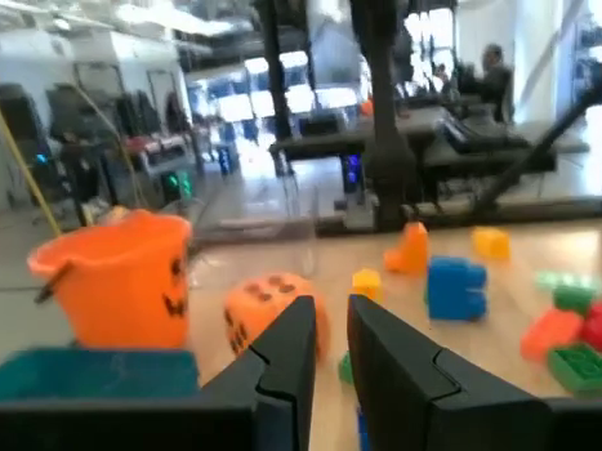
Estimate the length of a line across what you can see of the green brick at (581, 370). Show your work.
True size: about 3.9 cm
Opposite edges: (564, 388), (598, 354)
Size in the image = sqrt((598 - 564)^2 + (388 - 354)^2) = 48 px
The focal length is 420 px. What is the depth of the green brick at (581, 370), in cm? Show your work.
Depth = focal length * true size / size in the image = 420 * 3.9 / 48 = 34.1 cm
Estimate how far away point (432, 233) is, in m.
0.712
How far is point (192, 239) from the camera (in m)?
0.817
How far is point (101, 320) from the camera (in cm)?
40.7
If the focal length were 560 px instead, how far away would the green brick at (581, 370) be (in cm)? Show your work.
Depth = focal length * true size / size in the image = 560 * 3.9 / 48 = 45.5 cm
